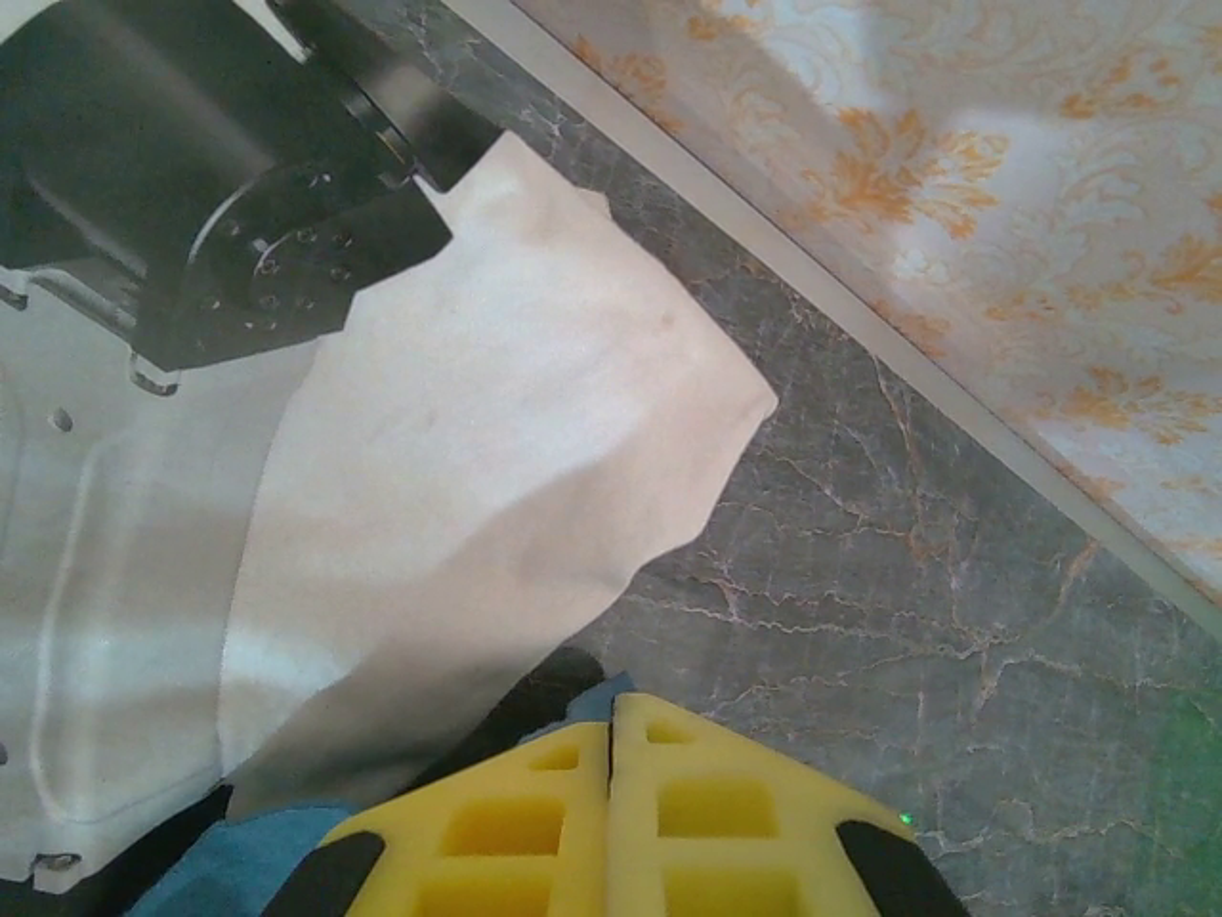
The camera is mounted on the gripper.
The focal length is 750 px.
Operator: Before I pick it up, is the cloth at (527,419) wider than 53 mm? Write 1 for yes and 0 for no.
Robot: 1
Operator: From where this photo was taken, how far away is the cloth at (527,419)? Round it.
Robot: Close to 0.15 m.
